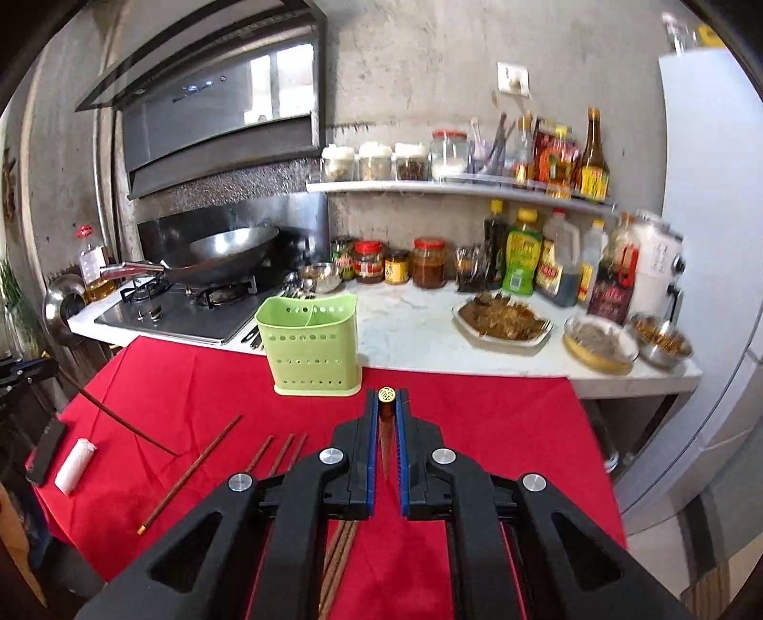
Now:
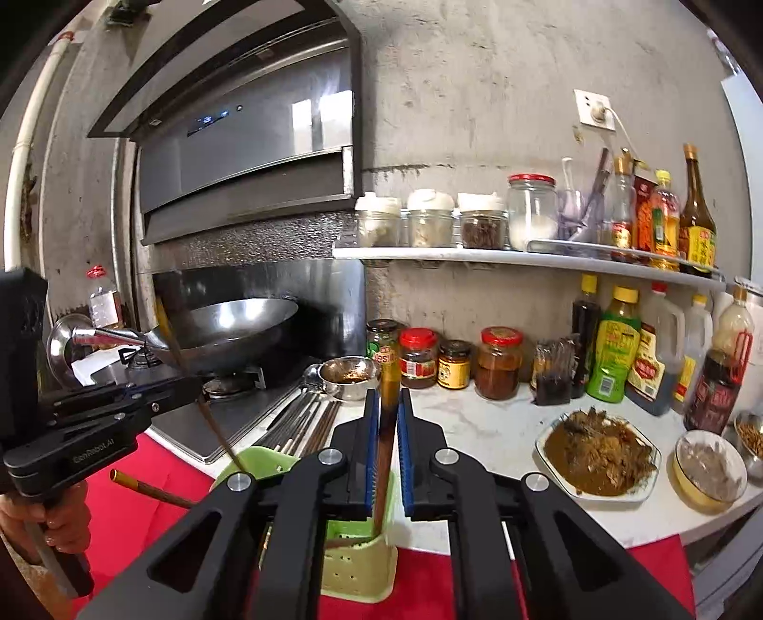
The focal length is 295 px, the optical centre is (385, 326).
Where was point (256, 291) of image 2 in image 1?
[239, 223]
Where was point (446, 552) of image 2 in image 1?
[392, 367]
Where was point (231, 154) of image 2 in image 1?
[217, 116]
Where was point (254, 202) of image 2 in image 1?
[238, 153]
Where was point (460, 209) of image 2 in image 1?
[397, 154]
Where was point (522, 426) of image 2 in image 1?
[446, 304]
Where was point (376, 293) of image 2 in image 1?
[336, 216]
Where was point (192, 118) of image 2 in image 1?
[177, 86]
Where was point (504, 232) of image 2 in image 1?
[427, 170]
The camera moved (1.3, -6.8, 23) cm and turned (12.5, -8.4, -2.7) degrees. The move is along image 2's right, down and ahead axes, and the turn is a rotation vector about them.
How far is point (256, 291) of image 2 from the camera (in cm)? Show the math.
Match in image 1: (239, 223)
Lens distortion: too large to triangulate
Estimated depth ~ 75.7 cm
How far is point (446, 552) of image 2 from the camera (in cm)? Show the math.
Match in image 1: (392, 367)
Lens distortion: too large to triangulate
Estimated depth ~ 25.0 cm
